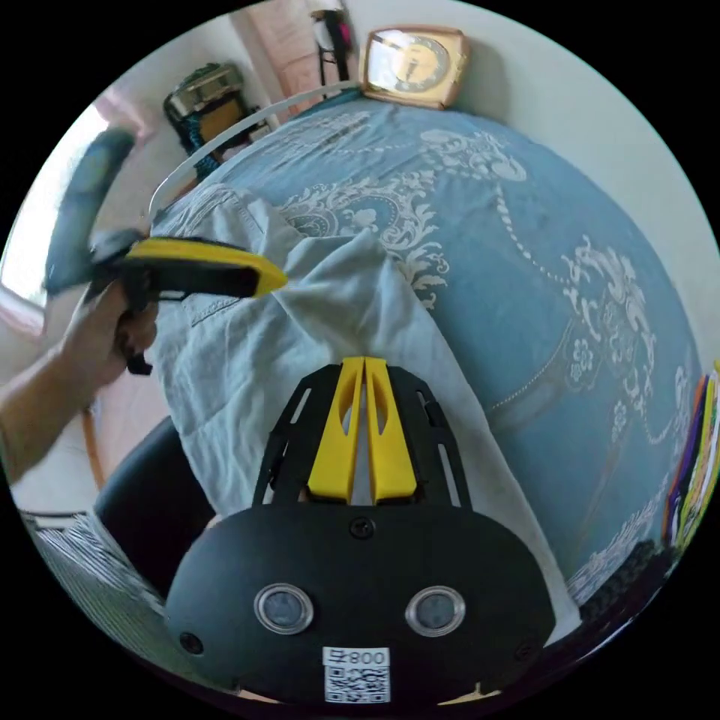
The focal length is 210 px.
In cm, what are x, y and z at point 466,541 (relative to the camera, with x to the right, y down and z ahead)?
(2.7, 4.6, 4.0)

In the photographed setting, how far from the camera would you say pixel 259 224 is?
0.254 meters

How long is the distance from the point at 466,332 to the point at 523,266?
0.485 feet

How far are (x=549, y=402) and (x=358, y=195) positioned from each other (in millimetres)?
425

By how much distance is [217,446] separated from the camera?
218mm

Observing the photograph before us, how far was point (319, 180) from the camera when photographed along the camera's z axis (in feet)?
1.053

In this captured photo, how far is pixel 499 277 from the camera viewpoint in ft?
0.759

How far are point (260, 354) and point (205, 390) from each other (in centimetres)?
10.3

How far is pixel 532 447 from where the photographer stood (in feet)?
0.618

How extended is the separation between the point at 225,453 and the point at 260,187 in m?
0.540

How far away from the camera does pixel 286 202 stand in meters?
0.318

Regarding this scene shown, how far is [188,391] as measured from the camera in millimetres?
240

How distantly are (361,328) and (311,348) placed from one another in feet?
0.186

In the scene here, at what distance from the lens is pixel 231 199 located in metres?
0.264

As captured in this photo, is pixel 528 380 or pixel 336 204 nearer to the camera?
pixel 528 380

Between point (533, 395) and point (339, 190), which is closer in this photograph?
point (533, 395)

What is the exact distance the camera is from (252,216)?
0.262 m

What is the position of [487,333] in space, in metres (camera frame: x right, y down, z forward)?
(0.146, -0.038, 0.223)

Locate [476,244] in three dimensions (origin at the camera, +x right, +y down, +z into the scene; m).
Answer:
(0.161, -0.173, 0.245)

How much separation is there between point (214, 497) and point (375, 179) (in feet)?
1.849
